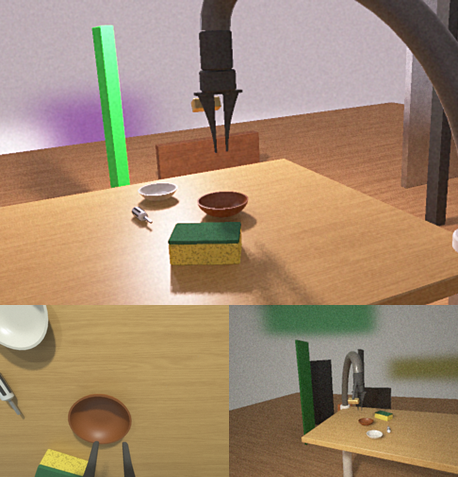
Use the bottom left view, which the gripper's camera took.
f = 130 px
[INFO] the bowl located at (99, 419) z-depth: 0.221 meters.
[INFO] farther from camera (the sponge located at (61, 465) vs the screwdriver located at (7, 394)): The sponge.
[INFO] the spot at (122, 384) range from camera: 0.193 meters.
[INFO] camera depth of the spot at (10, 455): 0.278 meters.
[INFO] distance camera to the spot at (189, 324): 0.154 meters.
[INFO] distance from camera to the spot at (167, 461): 0.278 meters.
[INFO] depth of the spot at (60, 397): 0.206 meters.
